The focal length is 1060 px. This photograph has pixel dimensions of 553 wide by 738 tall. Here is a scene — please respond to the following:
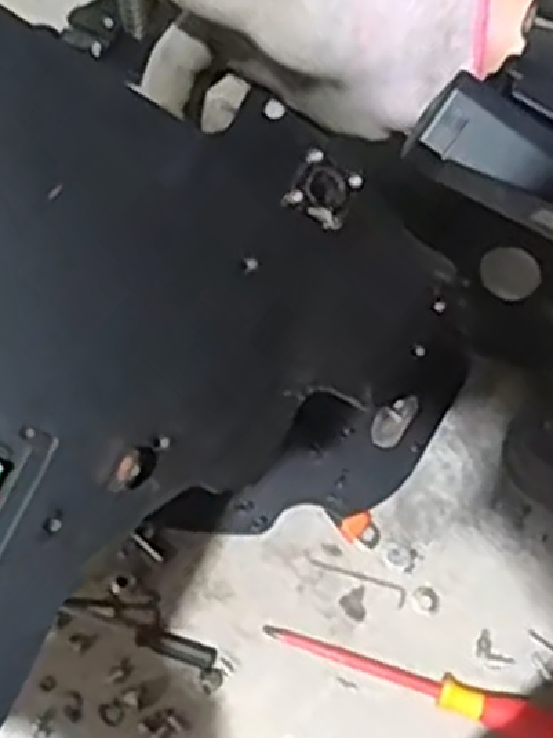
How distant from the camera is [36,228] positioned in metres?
0.461

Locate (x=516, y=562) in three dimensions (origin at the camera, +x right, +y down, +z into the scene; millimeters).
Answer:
(204, 165, 924)

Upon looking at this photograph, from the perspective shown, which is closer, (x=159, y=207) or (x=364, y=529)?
(x=159, y=207)

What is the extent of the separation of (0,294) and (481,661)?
0.595m

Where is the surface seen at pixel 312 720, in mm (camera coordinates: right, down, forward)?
(29, 286, 869)

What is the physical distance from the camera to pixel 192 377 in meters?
0.481

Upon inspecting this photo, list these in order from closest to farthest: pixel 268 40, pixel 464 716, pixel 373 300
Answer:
pixel 268 40
pixel 373 300
pixel 464 716

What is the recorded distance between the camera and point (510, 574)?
92.1 centimetres

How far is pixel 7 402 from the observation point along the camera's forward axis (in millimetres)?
445

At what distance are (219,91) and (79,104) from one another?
70 millimetres

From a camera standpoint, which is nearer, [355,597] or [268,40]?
[268,40]

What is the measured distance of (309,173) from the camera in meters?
0.499

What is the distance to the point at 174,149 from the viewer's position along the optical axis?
48.2 centimetres

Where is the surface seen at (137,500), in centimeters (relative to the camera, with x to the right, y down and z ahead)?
(-6.1, 5.7, 46.3)

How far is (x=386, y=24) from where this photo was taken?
39.8 cm

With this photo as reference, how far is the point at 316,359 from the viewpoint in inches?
19.76

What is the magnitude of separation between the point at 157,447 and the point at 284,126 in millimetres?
163

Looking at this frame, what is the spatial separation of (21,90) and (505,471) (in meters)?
0.587

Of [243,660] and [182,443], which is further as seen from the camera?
[243,660]

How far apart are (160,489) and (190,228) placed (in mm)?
120

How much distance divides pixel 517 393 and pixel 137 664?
41.0 centimetres

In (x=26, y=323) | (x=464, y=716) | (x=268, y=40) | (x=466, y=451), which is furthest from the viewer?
(x=466, y=451)

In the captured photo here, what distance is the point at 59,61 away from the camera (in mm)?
461
